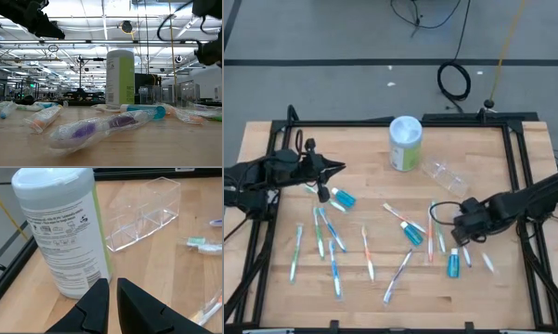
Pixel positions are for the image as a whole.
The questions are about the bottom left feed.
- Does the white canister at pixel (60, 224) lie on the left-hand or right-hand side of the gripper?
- Looks like left.
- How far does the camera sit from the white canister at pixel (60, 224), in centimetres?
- Around 28 cm.
